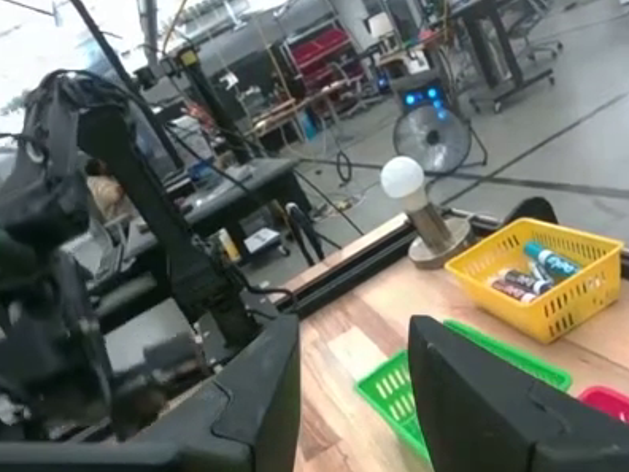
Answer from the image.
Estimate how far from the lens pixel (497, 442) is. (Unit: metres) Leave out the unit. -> 0.066
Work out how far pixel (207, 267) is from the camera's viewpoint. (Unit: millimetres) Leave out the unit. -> 713
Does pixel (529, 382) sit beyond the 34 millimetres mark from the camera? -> yep
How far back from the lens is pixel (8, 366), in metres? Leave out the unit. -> 0.326
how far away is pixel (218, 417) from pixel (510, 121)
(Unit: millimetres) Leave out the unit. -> 4408
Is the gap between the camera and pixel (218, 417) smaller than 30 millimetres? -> nope
